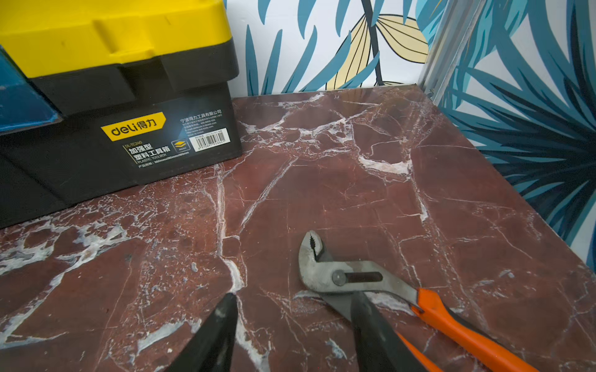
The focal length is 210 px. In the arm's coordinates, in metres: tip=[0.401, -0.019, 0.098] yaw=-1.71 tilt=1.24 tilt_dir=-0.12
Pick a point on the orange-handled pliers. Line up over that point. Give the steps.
Orange-handled pliers: at (342, 276)
Going straight down, the gripper lands at: (297, 341)
Offset right in the image ~ 0.036 m
Offset up in the image ~ 0.037 m
Image right, in the arm's axes = (cos(yaw), sin(yaw)) = (cos(-1.71), sin(-1.71)) = (-0.139, -0.990)
Image up, in the arm's axes = (-sin(yaw), cos(yaw)) = (0.990, -0.139)
Move = offset right * image right + offset up * image up = 0.036 * (-0.139, -0.990) + 0.037 * (0.990, -0.139) = (0.032, -0.041) m
Target = tip + move = (0.401, -0.019) + (0.032, -0.041) = (0.433, -0.060) m
Length of the move = sqrt(0.032**2 + (-0.041)**2) = 0.052 m
Already lined up (within 0.02 m)? 0.052 >= 0.02, so no
